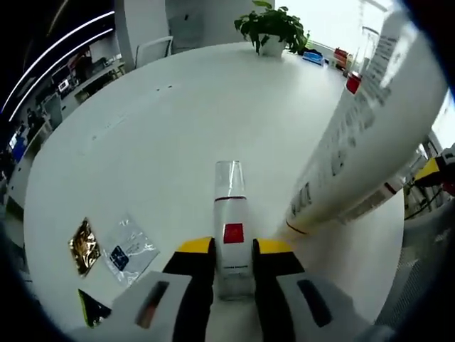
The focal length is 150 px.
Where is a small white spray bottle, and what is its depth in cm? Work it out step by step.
Location: (233, 235)
Edges: (214, 231), (248, 229)
Size in the image = √((248 - 214)² + (231 - 229)²) = 34 px
Physical size ≈ 2.5 cm
Distance from the camera = focal length · physical size / size in the image = 150 · 2.5 / 34 = 11.0 cm
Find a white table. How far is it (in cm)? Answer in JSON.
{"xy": [178, 107], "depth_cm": 26.0}
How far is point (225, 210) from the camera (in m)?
0.114
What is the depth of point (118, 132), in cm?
22.6
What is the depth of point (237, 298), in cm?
7.5
